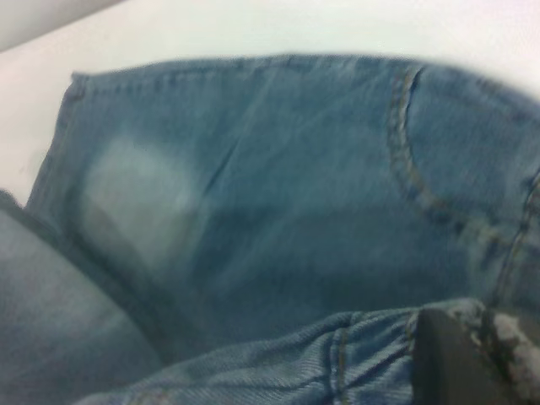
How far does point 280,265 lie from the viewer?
0.303m

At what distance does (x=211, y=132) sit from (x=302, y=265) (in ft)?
0.452

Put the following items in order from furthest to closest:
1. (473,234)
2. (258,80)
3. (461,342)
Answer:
(258,80), (473,234), (461,342)

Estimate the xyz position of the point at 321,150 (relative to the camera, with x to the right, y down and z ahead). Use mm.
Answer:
(33, -34, 307)

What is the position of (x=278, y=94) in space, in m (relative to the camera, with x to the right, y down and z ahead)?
(0.008, -0.075, 0.342)

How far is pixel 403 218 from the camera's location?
0.857 ft

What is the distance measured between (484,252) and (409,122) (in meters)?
0.078

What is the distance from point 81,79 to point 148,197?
0.635 ft

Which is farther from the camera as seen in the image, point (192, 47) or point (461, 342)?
point (192, 47)

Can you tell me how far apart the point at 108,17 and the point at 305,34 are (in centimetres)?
28.0

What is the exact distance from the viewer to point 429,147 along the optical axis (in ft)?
0.863

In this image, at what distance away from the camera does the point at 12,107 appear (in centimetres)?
63.3

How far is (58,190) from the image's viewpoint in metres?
0.500

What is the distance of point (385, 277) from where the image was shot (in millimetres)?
259

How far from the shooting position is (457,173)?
0.819ft

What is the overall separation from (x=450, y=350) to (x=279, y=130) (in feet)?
0.802

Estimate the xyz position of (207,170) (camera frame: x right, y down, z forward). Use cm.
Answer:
(-4.2, -2.7, 37.1)

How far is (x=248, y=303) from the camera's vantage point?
0.311 m

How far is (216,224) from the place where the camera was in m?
0.346

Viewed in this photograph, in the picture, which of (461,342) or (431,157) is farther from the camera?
(431,157)

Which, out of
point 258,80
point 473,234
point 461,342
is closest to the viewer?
point 461,342

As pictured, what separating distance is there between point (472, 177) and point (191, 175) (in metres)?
0.203
